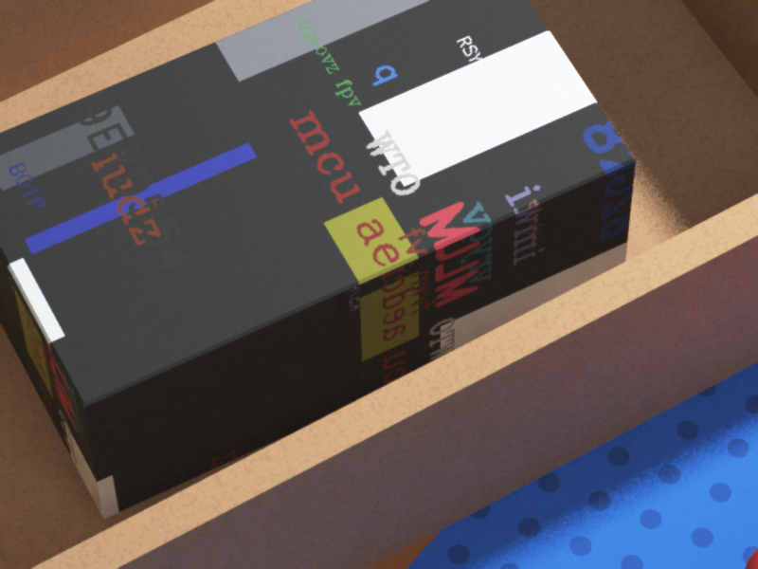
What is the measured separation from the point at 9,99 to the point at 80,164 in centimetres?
9.8

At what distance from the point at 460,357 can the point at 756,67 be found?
17.1cm

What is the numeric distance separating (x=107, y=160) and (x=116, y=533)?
0.384ft

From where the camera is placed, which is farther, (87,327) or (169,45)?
(169,45)

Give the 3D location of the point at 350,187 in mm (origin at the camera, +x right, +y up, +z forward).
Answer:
(-8, 26, 875)

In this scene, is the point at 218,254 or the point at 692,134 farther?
the point at 692,134

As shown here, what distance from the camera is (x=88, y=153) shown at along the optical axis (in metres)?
0.88

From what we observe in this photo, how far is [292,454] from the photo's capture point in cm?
82.5

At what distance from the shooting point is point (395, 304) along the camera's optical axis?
0.88 m

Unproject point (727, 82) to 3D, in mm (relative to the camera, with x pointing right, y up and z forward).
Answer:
(105, 61, 970)

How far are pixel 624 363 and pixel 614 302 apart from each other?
3.4cm

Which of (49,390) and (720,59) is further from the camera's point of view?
(720,59)

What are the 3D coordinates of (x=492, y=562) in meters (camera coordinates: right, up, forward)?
(0.031, -0.077, 0.893)

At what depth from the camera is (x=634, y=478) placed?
90.6cm

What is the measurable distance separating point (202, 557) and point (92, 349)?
64mm

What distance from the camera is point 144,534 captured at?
0.81 m

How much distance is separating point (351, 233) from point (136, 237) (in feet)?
0.19

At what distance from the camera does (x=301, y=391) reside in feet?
2.93

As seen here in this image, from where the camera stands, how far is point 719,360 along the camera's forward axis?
0.91 metres

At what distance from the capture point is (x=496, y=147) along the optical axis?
88.1 cm

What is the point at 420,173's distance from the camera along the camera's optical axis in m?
0.88
